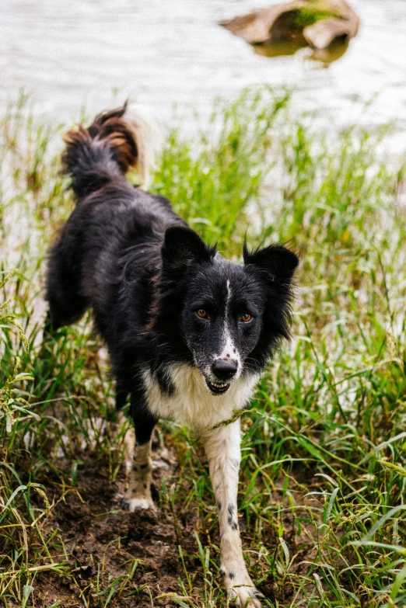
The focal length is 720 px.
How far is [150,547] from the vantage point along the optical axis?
3434 mm

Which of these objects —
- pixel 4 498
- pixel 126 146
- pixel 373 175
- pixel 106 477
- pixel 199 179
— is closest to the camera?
pixel 4 498

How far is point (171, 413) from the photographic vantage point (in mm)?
3547

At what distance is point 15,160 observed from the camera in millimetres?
6840

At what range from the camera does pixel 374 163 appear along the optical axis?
7277 millimetres

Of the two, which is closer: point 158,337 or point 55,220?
point 158,337

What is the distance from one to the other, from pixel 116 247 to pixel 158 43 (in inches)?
314

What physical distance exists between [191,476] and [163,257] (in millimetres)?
1327

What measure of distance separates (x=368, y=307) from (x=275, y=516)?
202cm

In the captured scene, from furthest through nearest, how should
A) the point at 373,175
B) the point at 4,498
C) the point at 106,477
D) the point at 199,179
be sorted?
the point at 373,175, the point at 199,179, the point at 106,477, the point at 4,498

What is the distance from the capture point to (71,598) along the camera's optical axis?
118 inches

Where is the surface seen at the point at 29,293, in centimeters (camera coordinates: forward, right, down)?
(486, -118, -7)

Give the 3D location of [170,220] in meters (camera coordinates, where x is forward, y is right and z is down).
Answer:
(4.04, -0.18, -0.47)

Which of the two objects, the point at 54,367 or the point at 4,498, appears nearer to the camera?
the point at 4,498

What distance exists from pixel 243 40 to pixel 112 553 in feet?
33.2

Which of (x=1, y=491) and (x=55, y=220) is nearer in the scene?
(x=1, y=491)

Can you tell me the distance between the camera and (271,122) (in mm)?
6777

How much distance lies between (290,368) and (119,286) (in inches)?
46.1

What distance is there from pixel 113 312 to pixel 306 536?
1492mm

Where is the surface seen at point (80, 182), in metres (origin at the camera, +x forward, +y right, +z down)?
(4.48, -0.76, -0.76)

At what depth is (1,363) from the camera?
3852 mm

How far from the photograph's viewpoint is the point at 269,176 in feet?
23.3

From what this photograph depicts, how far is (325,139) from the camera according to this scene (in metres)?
7.31
